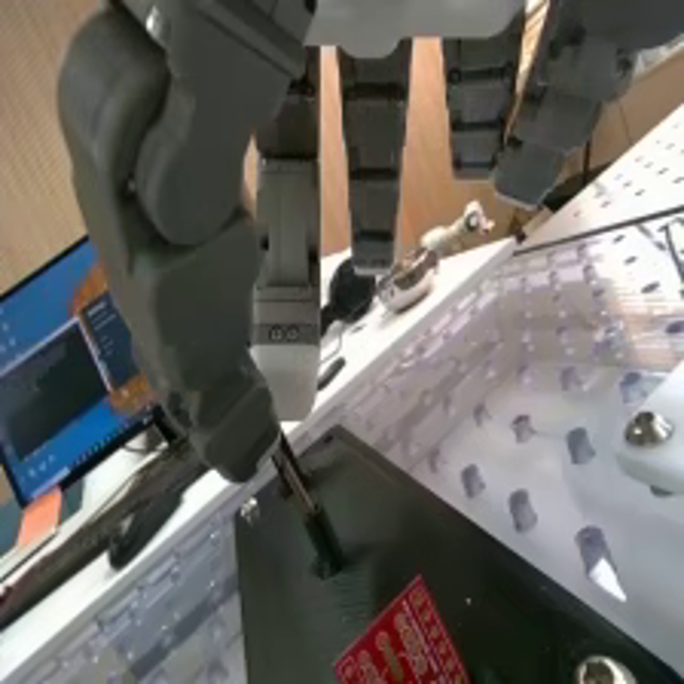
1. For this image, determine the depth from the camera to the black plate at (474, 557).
10.2cm
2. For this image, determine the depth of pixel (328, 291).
100.9cm
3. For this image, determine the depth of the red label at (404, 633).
7.2cm
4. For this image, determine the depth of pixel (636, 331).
15.2cm
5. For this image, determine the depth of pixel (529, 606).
8.4cm
